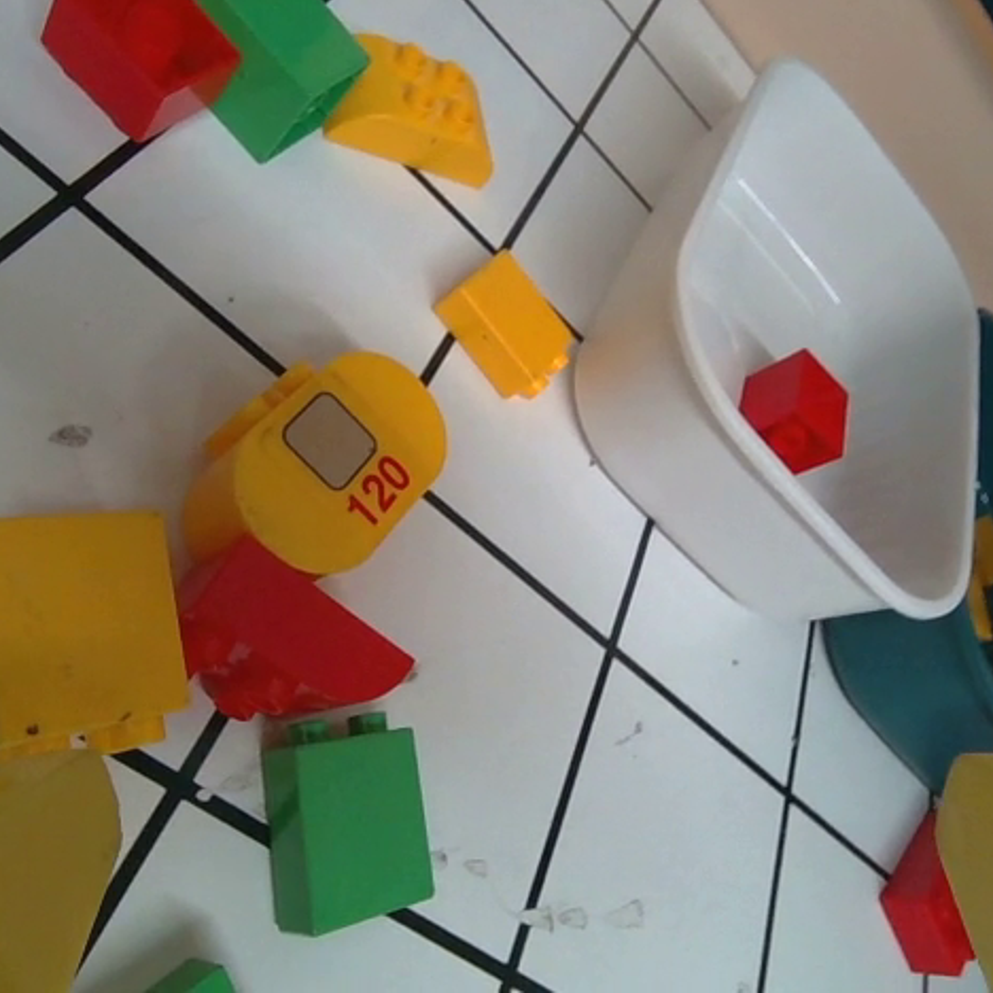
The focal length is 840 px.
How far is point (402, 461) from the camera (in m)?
0.202
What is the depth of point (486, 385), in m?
0.274
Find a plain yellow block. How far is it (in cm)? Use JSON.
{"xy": [64, 633], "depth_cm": 14.4}
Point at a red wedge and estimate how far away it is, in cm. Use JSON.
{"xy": [287, 643], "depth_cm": 16.9}
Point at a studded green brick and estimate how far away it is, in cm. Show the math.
Location: (346, 824)
Endpoints: (333, 723), (356, 921)
Apparent span = sqrt((356 - 333)**2 + (921 - 723)**2) = 199 px
Actual span ~ 4.4 cm
Distance from the camera = focal length * actual span / apparent span = 840 * 4.4 / 199 = 18.6 cm
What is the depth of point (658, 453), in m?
0.272
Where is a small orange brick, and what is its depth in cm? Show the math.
Location: (506, 325)
Endpoints: (467, 276), (550, 381)
Apparent span = sqrt((550 - 467)**2 + (381 - 276)**2) = 134 px
Actual span ~ 4.2 cm
Distance from the camera = focal length * actual span / apparent span = 840 * 4.2 / 134 = 26.3 cm
